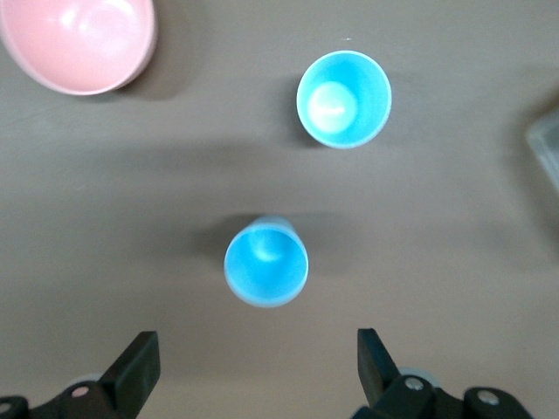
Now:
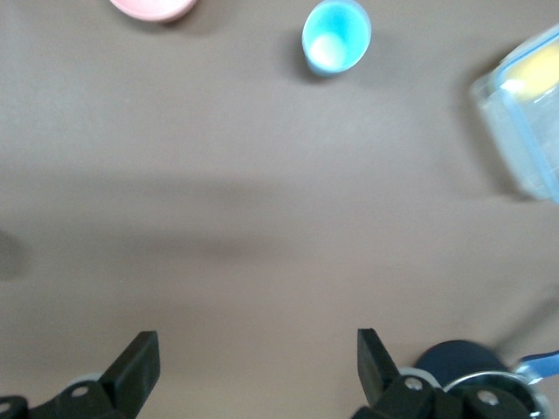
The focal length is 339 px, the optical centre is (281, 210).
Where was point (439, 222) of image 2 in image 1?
[492, 302]
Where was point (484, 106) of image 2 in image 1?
[547, 154]
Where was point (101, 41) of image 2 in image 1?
[39, 118]
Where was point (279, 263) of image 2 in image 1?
[293, 364]
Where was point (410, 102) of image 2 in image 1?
[445, 158]
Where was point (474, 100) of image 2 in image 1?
[534, 147]
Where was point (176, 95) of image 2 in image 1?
[142, 176]
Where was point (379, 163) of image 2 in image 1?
[410, 238]
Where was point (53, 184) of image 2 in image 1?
[7, 294]
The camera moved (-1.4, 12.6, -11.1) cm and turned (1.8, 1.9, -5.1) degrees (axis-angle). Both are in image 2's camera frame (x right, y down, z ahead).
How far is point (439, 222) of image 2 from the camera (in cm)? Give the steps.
In image 1: (492, 302)
Lens distortion: small
Corrected for the turn = (492, 302) rotated by (-1.8, -1.9, 5.1) degrees = (469, 329)
Parallax in y = 329 - 222 = 107 px
Pixels from centre = 329 - 210 = 119 px
Depth = (focal length * move down - pixels from centre * move ahead) / parallax = (339 * 12.6 - 119 * (-11.1)) / 107 = (4271.4 - (-1320.9)) / 107 = 5592.3 / 107 = 52.3 cm
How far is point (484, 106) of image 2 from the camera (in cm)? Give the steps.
In image 1: (547, 154)
Lens distortion: small
Corrected for the turn = (547, 154) rotated by (-1.8, -1.9, 5.1) degrees = (532, 189)
Parallax in y = 189 - 106 = 83 px
Pixels from centre = 189 - 210 = -21 px
Depth = (focal length * move down - pixels from centre * move ahead) / parallax = (339 * 12.6 - (-21) * (-11.1)) / 83 = (4271.4 - 233.1) / 83 = 4038.3 / 83 = 48.7 cm
